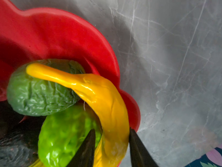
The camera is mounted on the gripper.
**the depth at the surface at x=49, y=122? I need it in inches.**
3.9 inches.

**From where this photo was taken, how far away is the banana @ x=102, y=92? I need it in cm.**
7.3 centimeters.

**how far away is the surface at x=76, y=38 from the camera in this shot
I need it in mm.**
80 millimeters.

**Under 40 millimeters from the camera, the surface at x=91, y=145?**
Nope.

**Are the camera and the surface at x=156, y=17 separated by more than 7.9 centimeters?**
Yep.

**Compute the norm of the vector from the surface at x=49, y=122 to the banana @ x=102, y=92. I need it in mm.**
72 millimeters.

